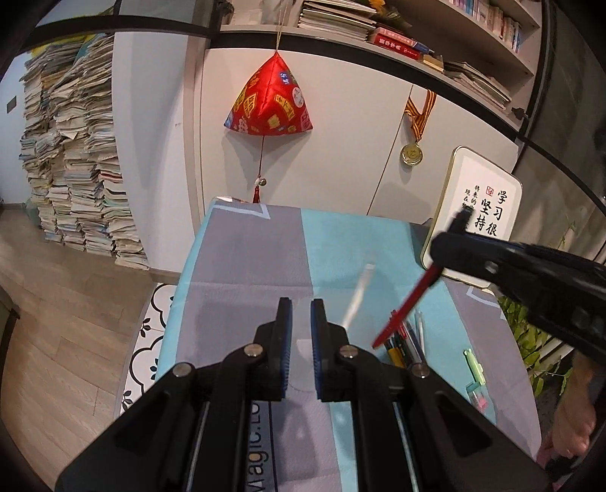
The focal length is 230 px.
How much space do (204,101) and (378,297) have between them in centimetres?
58.3

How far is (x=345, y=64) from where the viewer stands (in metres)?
0.42

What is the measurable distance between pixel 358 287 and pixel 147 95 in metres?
0.62

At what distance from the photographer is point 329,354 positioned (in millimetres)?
78

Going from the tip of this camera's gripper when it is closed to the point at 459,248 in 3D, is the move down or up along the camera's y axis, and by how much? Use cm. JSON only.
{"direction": "up", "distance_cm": 3.4}

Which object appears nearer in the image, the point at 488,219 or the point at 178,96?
the point at 488,219

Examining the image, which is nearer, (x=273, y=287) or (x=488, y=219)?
(x=273, y=287)

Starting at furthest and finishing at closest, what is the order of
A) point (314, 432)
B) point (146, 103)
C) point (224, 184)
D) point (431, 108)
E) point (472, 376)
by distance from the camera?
point (224, 184), point (431, 108), point (146, 103), point (472, 376), point (314, 432)

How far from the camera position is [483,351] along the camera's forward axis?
0.27m

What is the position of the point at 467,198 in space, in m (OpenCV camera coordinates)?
(0.297, -0.088, 0.340)

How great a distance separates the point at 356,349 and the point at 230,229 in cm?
33.6

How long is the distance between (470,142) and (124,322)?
1.37 m

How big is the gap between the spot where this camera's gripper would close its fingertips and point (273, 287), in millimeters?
184

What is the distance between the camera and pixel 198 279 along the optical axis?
0.955ft

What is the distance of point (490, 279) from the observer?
80mm

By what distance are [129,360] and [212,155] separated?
744 mm

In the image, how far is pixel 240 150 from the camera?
566 mm

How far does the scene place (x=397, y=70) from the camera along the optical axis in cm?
42.9

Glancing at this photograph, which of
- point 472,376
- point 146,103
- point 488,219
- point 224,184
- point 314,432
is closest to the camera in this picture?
point 314,432

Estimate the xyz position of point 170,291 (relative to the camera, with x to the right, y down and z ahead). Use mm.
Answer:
(-547, 181, 822)

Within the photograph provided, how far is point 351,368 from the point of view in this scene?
72 mm

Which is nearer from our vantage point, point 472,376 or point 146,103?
point 472,376

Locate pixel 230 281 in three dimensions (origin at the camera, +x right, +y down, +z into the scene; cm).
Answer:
(-10.0, 4.6, 30.2)

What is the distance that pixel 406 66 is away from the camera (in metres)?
0.42

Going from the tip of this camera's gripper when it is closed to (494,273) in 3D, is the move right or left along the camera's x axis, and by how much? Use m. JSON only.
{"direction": "right", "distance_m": 0.084}

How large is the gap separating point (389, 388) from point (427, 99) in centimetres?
66.6

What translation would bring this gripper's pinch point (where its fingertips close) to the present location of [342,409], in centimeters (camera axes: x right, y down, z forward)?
(4.1, 14.0, 7.3)
